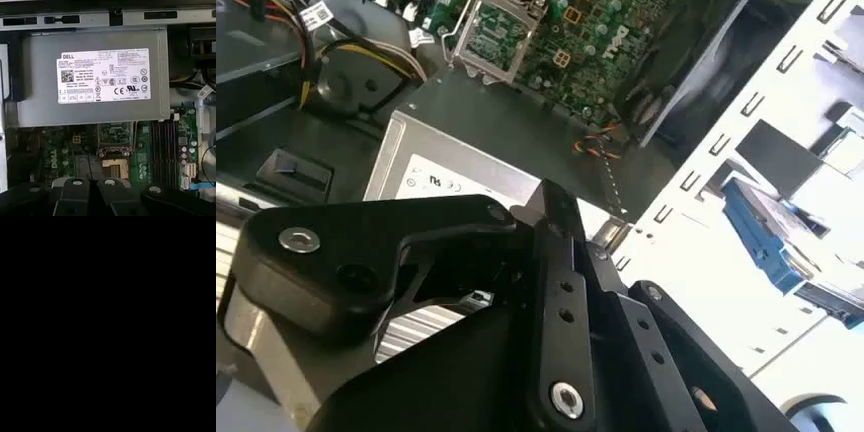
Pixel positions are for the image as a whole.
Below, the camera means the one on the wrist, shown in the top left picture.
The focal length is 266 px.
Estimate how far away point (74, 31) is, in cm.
22.0
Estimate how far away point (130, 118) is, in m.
0.224
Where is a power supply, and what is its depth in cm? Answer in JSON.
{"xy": [88, 75], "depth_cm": 22.2}
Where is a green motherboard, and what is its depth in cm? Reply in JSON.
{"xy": [76, 149], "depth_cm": 36.9}
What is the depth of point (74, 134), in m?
0.364
